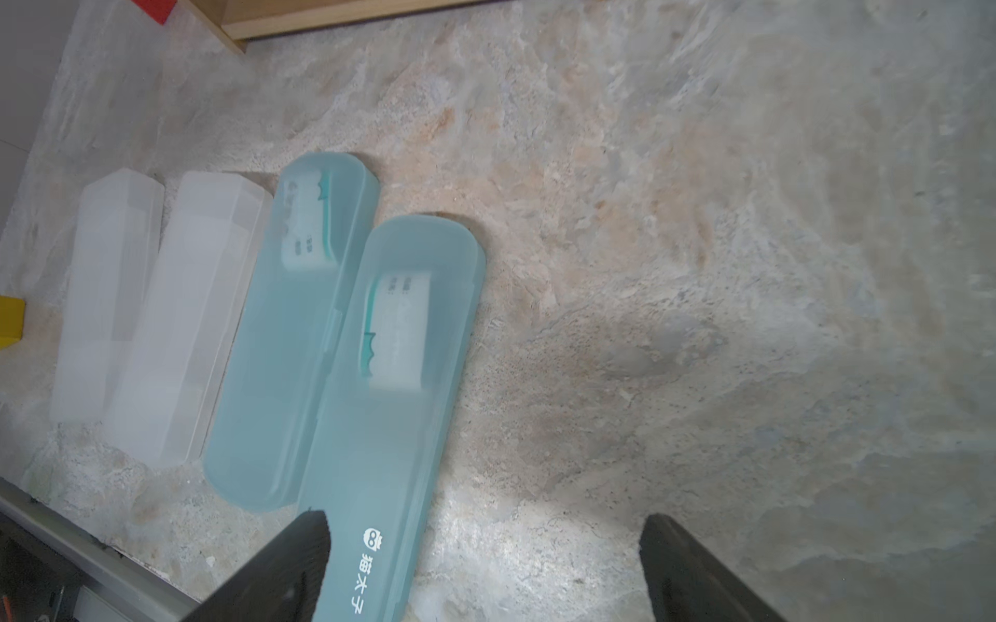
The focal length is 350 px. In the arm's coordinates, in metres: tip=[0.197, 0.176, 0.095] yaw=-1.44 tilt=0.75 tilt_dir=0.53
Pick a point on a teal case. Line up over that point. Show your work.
Teal case: pixel (327, 197)
Spot straight below the gripper: (547, 470)
Error right in the image: about -0.140 m
Error up in the image: about 0.157 m
Image right, in the arm's axes = (cos(yaw), sin(yaw)) = (cos(-1.44), sin(-1.44)) = (0.130, -0.991)
Image up, in the arm's axes = (-sin(yaw), cos(yaw)) = (0.991, 0.130)
Move = error right * image right + error up * image up = -0.140 * (0.130, -0.991) + 0.157 * (0.991, 0.130) = (0.137, 0.159) m
Target = tip + move = (0.197, 0.176) + (0.137, 0.159) = (0.334, 0.335) m
Distance to move = sqrt(0.137^2 + 0.159^2) = 0.210 m
Lined up already (within 0.02 m)? 0.210 >= 0.02, so no
